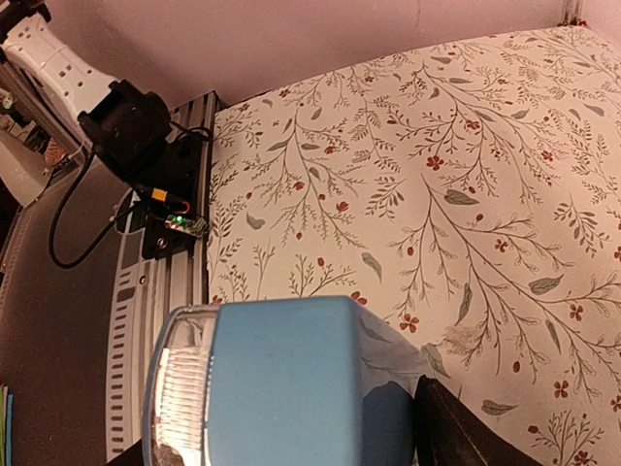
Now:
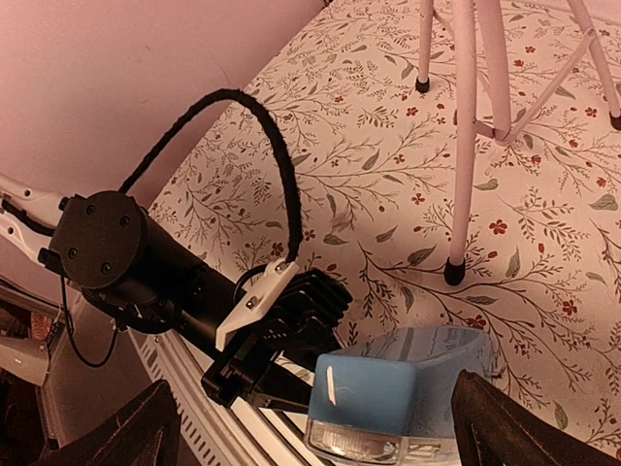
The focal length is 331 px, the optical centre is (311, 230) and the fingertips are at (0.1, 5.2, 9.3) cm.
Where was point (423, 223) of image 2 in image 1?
[544, 428]
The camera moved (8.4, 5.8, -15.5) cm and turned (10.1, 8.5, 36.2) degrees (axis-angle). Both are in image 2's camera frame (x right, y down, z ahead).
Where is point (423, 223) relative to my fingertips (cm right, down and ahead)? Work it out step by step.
Match in image 1: (544, 428)
Lens distortion: too large to triangulate
Depth by eye ≈ 32.9 cm
Right of the camera ≈ 11.5 cm
Down from the camera ≈ -0.7 cm
From the fingertips = (right, down, depth) − fingertips = (11.5, -0.7, 32.9) − (0.1, 5.2, 9.3) = (11.4, -5.9, 23.6) cm
Would the fingertips close on that exact spot? no
